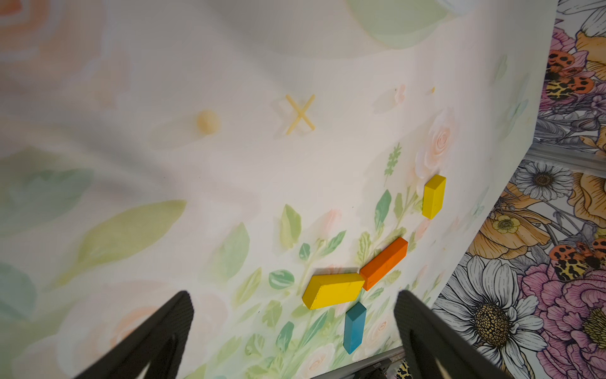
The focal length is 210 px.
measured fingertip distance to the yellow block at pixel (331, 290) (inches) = 6
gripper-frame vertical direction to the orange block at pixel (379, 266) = down
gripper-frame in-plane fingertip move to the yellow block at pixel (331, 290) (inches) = 1 to the right, then 4 down
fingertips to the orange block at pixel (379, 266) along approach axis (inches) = 6
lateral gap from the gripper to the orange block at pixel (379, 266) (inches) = 4 to the right
